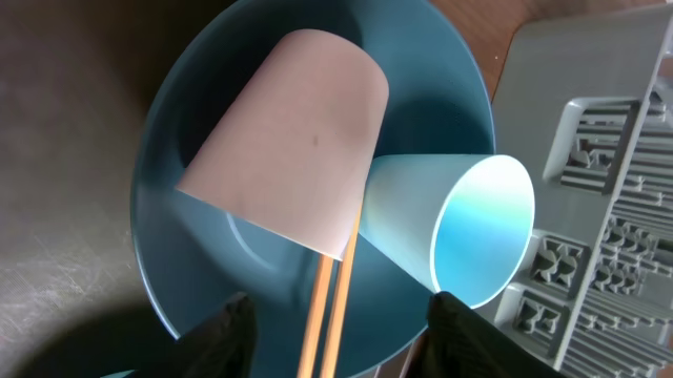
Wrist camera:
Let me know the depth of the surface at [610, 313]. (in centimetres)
46.5 centimetres
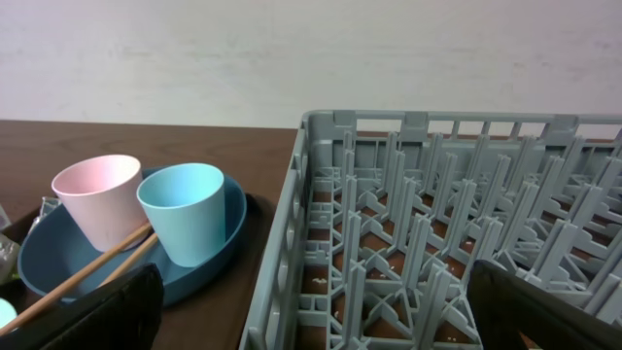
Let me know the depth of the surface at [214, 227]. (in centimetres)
29.1 centimetres
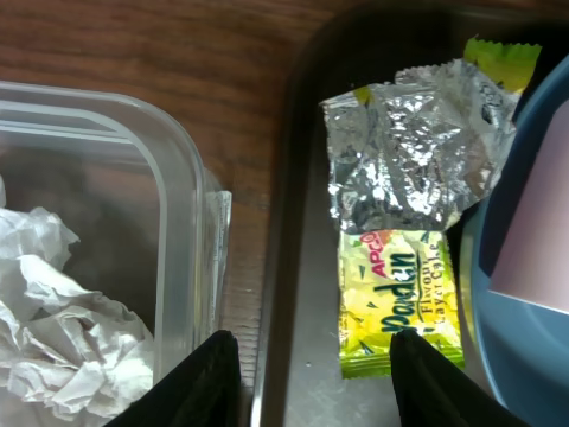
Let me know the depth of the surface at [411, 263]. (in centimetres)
16.7 centimetres
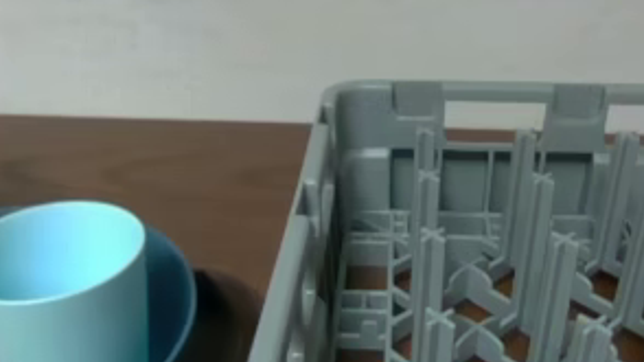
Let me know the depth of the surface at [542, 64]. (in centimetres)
57.8 centimetres
